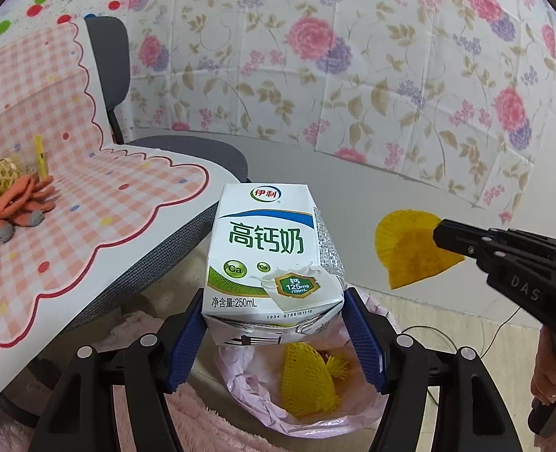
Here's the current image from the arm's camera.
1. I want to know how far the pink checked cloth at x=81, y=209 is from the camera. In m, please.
0.209 m
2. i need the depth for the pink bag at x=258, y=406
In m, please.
0.229 m
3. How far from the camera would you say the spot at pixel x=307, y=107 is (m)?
0.499 m
